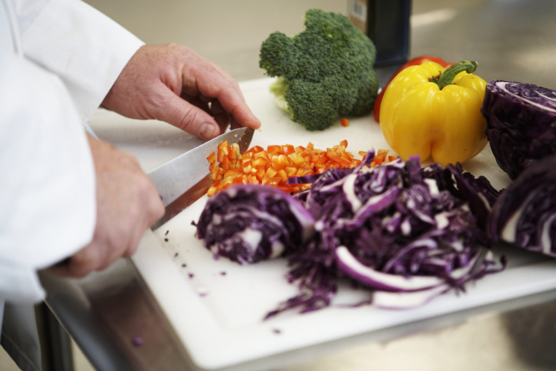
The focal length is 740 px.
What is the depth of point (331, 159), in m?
0.676
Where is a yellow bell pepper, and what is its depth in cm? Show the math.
Location: (435, 113)
Edges: (379, 117), (480, 108)
Span in pixels = sqrt((480 - 379)^2 + (117 - 108)^2) = 101 px
Actual span: about 9.2 cm
Depth = focal length * actual span / span in pixels = 740 * 9.2 / 101 = 67.4 cm
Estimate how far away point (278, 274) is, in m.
0.562
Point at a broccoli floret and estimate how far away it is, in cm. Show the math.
Location: (322, 70)
Edges: (271, 33), (371, 109)
Span in pixels = sqrt((371 - 271)^2 + (109 - 33)^2) = 126 px
Actual span: about 13.4 cm
Depth = focal length * actual span / span in pixels = 740 * 13.4 / 126 = 78.7 cm
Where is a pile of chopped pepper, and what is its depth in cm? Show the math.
Location: (278, 164)
Edges: (210, 169), (390, 156)
Span in pixels = sqrt((390 - 210)^2 + (169 - 156)^2) = 180 px
Actual span: about 16.3 cm
Depth = focal length * actual span / span in pixels = 740 * 16.3 / 180 = 67.0 cm
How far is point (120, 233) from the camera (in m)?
0.526
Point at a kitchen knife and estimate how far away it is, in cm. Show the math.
Location: (191, 173)
Edges: (151, 226), (248, 127)
Span in pixels = sqrt((248 - 151)^2 + (226 - 127)^2) = 139 px
Actual span: about 12.3 cm
Depth = focal length * actual span / span in pixels = 740 * 12.3 / 139 = 65.5 cm
